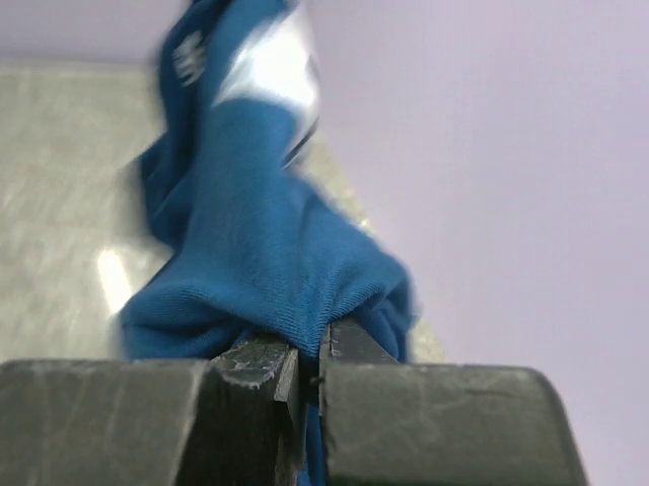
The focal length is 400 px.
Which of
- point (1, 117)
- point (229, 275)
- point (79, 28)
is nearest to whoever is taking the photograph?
point (229, 275)

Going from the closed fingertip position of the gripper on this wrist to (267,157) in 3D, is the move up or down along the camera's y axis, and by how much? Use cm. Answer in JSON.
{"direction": "up", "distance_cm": 4.5}

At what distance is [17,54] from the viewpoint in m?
0.681

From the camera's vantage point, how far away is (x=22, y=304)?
483 millimetres

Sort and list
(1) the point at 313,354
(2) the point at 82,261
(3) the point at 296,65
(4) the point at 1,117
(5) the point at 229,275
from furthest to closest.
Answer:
(4) the point at 1,117
(2) the point at 82,261
(3) the point at 296,65
(5) the point at 229,275
(1) the point at 313,354

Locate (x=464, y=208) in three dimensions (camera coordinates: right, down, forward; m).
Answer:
(0.222, -0.055, 0.668)

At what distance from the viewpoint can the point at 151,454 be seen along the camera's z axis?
2.9 cm

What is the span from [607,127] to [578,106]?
45mm

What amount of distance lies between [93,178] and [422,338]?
2.016ft

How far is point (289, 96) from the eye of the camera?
15.2 cm

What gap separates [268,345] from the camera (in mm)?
86

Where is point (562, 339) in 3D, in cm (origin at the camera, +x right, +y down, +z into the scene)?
(33.7, 14.5, 58.0)

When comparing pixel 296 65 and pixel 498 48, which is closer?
pixel 296 65

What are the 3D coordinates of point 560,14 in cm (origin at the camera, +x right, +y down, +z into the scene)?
(29.2, -29.1, 50.5)

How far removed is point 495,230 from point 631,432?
0.326 metres

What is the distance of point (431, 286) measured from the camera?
0.755 meters

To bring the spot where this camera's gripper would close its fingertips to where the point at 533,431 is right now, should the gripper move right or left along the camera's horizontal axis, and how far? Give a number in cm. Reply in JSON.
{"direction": "right", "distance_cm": 2.1}

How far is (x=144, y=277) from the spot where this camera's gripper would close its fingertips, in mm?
494

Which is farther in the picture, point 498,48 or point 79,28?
point 79,28

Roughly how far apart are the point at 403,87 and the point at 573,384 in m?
0.558

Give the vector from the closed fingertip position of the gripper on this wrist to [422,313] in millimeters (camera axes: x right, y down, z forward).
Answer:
(179, 122, 622)

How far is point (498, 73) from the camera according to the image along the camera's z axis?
0.580 meters

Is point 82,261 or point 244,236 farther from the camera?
point 82,261

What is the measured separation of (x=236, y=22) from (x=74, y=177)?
21.82 inches

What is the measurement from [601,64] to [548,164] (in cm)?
13.3

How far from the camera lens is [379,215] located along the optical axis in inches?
32.62

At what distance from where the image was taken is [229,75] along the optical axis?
152 millimetres
